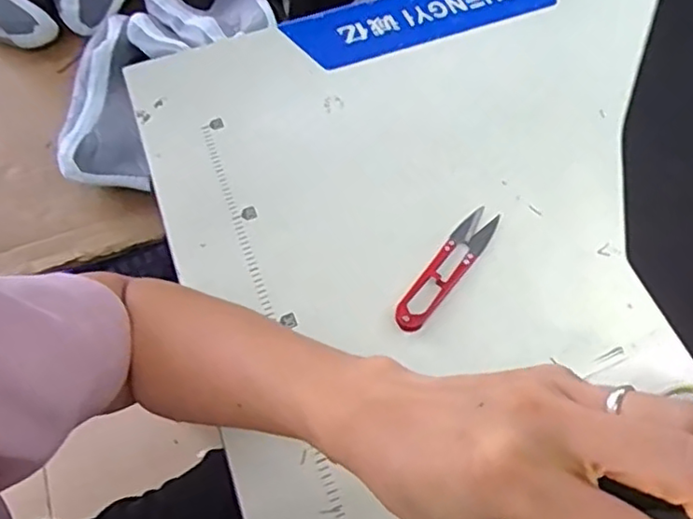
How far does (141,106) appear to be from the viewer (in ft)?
1.847

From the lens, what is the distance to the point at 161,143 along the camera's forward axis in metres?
0.562

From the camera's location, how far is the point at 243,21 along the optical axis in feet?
2.421

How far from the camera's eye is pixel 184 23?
74.7cm

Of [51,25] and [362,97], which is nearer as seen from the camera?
[362,97]

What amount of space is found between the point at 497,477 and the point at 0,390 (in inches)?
8.27

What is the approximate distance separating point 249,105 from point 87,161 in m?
0.200

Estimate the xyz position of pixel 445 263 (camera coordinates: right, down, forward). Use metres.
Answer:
(0.072, 0.003, 0.483)

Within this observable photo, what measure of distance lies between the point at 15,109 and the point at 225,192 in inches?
18.41

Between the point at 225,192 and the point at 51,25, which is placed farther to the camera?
the point at 51,25

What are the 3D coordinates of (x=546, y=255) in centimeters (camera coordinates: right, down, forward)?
(14.9, -0.3, 49.4)

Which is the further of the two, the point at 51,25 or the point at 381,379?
the point at 51,25

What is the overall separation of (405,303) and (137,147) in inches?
15.39

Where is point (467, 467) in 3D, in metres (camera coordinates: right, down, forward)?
(0.036, 0.063, 0.201)

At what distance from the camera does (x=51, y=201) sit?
2.228 ft

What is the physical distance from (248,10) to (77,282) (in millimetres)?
472

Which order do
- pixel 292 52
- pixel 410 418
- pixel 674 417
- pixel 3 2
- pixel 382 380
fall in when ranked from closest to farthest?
pixel 674 417 < pixel 410 418 < pixel 382 380 < pixel 292 52 < pixel 3 2

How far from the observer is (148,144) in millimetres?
576

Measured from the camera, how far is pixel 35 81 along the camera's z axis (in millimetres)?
849

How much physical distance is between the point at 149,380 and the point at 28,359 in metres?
0.074

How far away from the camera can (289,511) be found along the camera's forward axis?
404 millimetres

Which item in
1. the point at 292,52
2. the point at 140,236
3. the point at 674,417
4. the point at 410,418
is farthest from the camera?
the point at 140,236

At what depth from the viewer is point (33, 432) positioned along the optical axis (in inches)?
12.05
